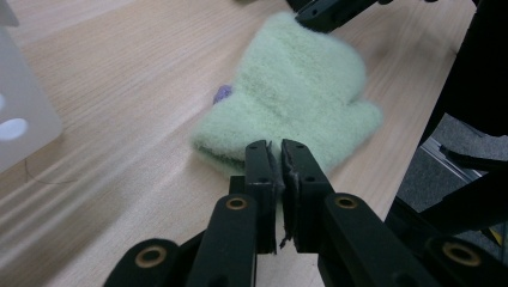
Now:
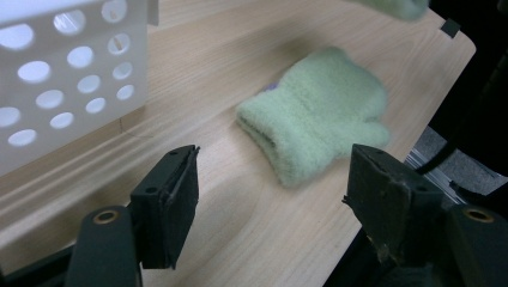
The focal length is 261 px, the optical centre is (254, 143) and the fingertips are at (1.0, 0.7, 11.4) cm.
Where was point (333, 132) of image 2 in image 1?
[318, 139]
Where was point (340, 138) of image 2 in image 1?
[328, 144]
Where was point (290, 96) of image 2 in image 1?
[254, 103]
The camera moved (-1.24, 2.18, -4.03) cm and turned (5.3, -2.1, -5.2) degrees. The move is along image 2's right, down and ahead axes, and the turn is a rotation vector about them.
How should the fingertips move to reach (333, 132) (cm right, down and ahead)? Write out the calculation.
Same point in image 1: (318, 139)
Lens distortion: small
With the camera's turn undone = (318, 139) rotated by (-5.3, 2.1, 5.2) degrees = (328, 170)
Parallax in y = 170 - 132 = 38 px
Pixels from centre = 170 - 143 = 27 px
Depth = (focal length * move down - pixels from centre * move ahead) / parallax = (261 * 2.18 - 27 * (-4.03)) / 38 = (568.98 - (-108.81)) / 38 = 677.79 / 38 = 17.8 cm
Right of the camera = (x - centre x) * depth / focal length = (333 - 254) * 17.8 / 261 = 5.4 cm
Down from the camera = (y - centre y) * depth / focal length = (132 - 143) * 17.8 / 261 = -0.8 cm
Offset = (right, down, depth) - fingertips = (5.4, -0.8, 17.8) - (1.0, 0.7, 11.4) = (4.4, -1.5, 6.4) cm
Would the fingertips close on that exact spot? no
